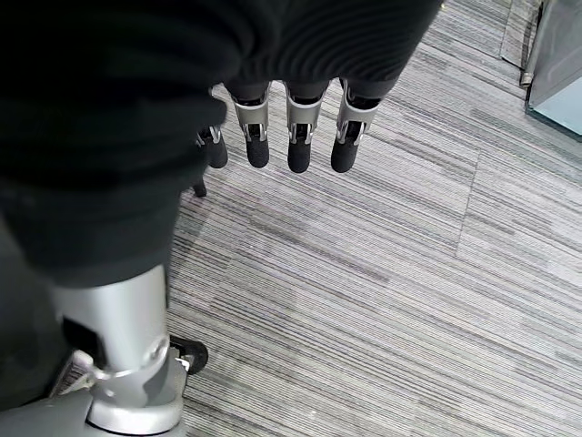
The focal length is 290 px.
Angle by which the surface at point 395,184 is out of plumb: 90°
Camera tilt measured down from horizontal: 69°
